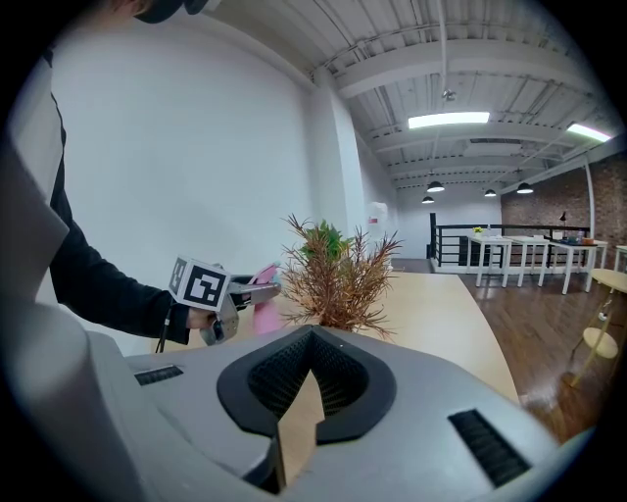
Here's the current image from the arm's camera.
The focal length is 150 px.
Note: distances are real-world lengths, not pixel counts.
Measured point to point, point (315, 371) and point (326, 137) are 57.3 inches apart.
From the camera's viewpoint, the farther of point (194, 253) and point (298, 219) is point (298, 219).
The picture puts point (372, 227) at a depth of 64.3 inches.
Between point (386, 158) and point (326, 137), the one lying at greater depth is point (386, 158).
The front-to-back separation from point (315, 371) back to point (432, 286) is 16.6 inches.
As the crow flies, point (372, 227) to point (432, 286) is 47.3 inches.
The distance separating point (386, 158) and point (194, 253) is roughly 157.9 inches.
